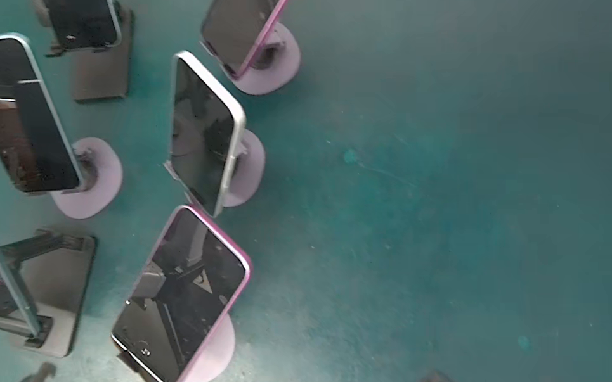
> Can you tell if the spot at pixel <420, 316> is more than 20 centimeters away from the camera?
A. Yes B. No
A
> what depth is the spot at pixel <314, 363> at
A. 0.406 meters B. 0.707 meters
A
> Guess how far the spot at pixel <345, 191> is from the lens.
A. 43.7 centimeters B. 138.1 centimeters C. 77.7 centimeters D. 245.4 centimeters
A
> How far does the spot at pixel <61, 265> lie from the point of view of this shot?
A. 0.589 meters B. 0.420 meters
B
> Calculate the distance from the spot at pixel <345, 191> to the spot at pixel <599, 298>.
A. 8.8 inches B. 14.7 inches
A
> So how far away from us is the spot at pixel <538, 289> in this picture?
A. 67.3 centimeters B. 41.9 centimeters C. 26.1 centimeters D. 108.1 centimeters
B
